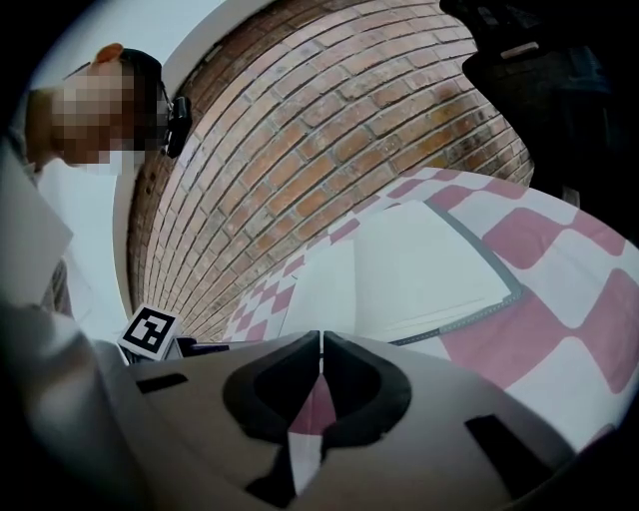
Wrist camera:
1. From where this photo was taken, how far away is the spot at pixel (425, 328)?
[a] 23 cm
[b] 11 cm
b
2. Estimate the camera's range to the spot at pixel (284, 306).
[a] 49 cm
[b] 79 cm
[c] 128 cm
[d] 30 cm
d
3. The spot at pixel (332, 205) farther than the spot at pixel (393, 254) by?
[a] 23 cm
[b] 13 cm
a
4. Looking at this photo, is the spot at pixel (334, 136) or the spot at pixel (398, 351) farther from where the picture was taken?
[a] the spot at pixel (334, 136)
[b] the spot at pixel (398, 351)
a
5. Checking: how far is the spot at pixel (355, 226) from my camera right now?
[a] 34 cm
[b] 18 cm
a
